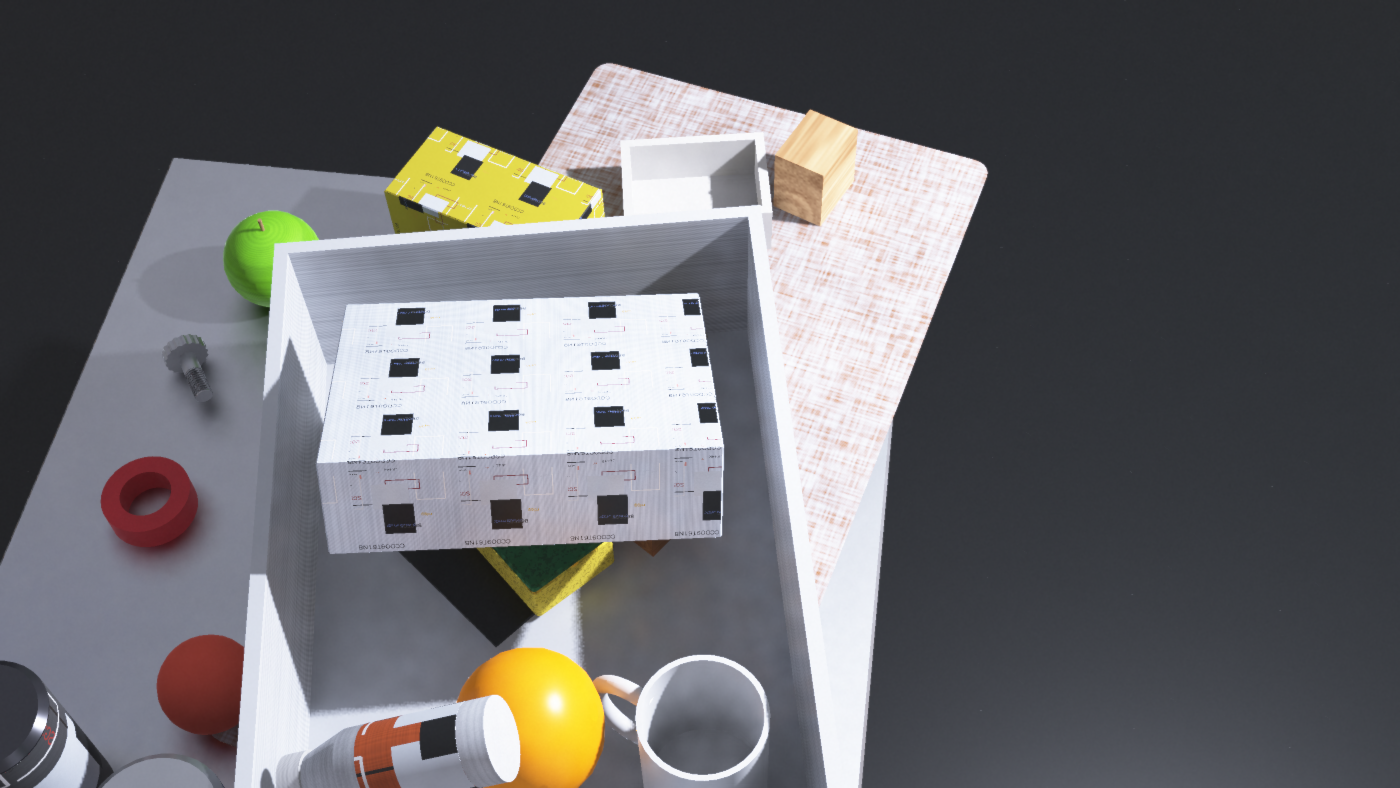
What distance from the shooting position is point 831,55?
226.7cm

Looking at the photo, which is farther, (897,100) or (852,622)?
(897,100)

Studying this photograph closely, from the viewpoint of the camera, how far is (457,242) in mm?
1019

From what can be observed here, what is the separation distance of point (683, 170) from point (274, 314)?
337 mm

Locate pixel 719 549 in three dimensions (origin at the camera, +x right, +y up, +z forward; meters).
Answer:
(0.012, -0.096, 1.024)

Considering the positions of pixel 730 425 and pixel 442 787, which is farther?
pixel 730 425

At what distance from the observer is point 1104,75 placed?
2.235 meters

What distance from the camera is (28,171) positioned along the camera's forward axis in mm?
2172

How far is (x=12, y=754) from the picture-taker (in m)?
0.830

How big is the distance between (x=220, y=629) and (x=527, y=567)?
196 millimetres

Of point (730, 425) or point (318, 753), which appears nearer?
point (318, 753)

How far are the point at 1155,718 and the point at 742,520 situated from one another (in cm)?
84.7

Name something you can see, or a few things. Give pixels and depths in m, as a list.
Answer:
- block (815, 167): 1.134 m
- box (520, 424): 0.875 m

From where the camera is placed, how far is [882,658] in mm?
1753

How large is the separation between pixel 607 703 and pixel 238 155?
146.3 cm

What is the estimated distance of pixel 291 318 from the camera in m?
1.008

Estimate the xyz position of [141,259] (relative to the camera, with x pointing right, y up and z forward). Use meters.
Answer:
(-0.394, 0.095, 1.168)

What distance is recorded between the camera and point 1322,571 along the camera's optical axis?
70.97 inches
